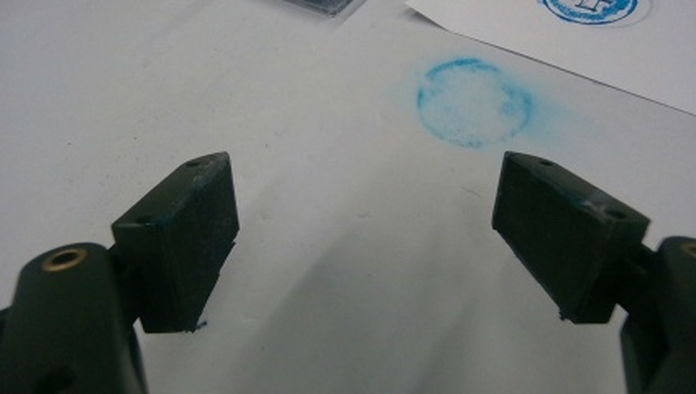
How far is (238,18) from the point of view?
200 millimetres

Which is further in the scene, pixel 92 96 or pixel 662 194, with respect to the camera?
pixel 92 96

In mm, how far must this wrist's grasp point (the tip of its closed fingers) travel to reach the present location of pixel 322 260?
33

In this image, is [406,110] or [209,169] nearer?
[209,169]

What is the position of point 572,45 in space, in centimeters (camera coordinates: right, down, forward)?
(9.9, -6.7, 15.6)

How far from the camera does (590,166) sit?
0.126 metres

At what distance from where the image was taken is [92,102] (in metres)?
0.181

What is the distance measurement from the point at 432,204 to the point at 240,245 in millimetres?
71

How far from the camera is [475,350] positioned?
0.102 meters

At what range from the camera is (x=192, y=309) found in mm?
78

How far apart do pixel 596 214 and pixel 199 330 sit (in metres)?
0.114

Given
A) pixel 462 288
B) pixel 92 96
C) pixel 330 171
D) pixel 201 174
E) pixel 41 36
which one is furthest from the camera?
pixel 41 36

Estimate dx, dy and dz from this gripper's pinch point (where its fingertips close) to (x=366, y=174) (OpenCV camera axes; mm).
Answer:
(2, -4, 29)

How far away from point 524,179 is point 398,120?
2.80 inches

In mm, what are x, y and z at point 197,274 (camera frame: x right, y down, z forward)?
(-34, 18, 81)

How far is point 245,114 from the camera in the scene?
0.162m

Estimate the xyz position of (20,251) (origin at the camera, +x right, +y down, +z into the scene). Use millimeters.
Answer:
(-130, 22, 140)

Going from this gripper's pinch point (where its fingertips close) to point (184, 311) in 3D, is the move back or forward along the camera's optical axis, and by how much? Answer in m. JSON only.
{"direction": "back", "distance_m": 0.033}

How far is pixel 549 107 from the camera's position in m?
0.141

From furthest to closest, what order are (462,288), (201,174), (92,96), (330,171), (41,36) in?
1. (41,36)
2. (92,96)
3. (330,171)
4. (462,288)
5. (201,174)

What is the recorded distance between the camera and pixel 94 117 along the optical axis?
0.573 feet

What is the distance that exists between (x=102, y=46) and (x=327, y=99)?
0.484 ft

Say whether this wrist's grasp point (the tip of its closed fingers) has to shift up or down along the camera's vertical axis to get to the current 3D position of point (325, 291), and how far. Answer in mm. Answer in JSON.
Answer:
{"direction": "down", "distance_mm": 35}

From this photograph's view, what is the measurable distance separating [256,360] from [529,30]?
178 mm

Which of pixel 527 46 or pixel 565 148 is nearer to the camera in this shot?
pixel 565 148

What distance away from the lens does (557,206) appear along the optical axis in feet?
0.251

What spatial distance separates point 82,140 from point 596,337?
0.218m
